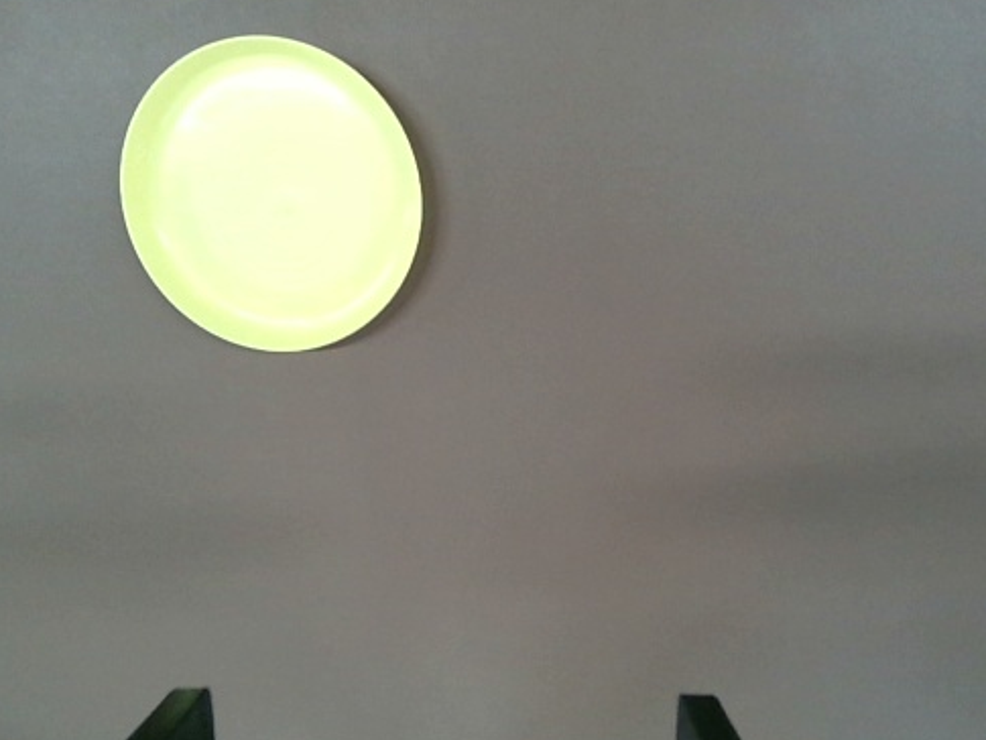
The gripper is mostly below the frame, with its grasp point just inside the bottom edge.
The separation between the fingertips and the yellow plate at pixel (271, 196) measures 409 mm.
